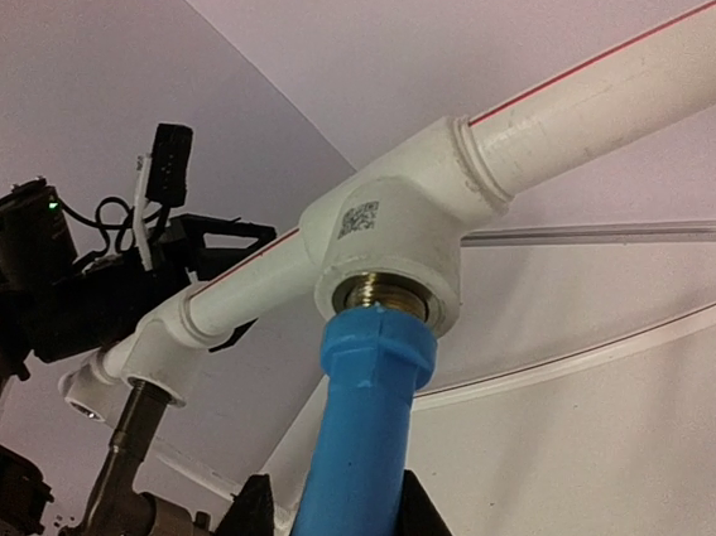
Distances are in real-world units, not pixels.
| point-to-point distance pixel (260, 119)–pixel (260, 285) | 26 in |
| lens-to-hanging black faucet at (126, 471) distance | 7 in |
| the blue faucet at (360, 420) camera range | 3 in |
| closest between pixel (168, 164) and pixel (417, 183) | pixel (417, 183) |
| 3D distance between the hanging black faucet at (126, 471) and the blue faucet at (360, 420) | 6 in |
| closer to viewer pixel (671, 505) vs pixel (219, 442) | pixel (671, 505) |
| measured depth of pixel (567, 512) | 14 in |
